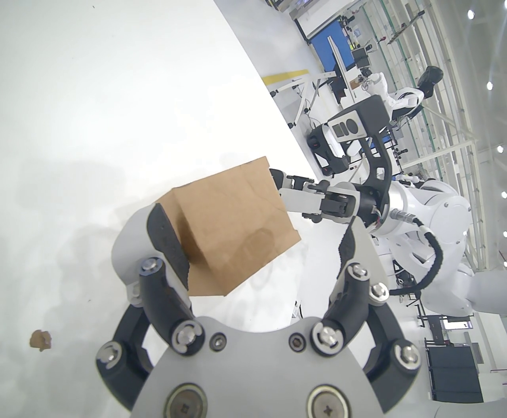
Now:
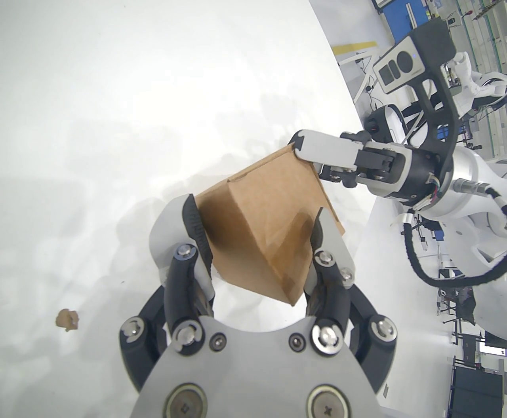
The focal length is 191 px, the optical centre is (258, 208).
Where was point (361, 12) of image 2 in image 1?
[292, 43]
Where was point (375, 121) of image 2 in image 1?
[316, 138]
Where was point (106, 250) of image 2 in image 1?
[72, 272]
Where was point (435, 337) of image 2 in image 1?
[404, 324]
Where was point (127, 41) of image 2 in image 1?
[78, 89]
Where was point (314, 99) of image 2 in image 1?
[252, 126]
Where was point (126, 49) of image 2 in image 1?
[78, 95]
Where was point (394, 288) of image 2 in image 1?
hidden
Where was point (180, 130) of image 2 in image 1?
[133, 160]
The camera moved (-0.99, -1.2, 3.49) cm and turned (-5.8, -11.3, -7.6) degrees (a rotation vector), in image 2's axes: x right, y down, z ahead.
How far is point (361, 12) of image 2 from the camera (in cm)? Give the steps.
Match in image 1: (292, 43)
Lens distortion: too large to triangulate
Estimated depth ≈ 297.0 cm
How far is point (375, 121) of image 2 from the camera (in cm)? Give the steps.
Match in image 1: (316, 138)
Lens distortion: small
Corrected for the turn = (316, 138) rotated by (5.8, 11.3, 7.6) degrees = (376, 120)
Disparity in x = 376 - 375 = 1 px, too small to triangulate
Estimated depth ≈ 203.3 cm
